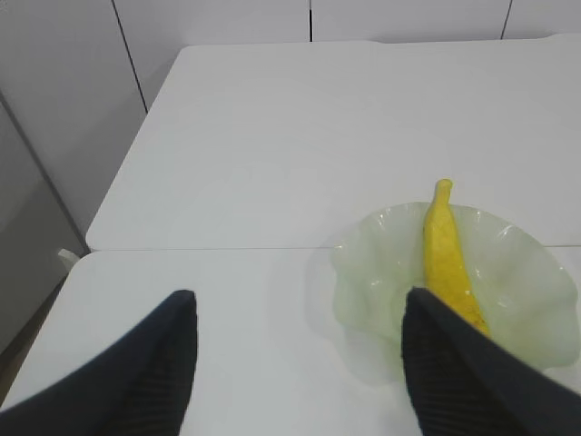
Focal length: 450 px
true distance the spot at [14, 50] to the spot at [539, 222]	1.081 m
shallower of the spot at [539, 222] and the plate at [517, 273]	the plate at [517, 273]
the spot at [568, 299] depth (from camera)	0.390 m
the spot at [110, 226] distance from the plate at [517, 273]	0.469 m
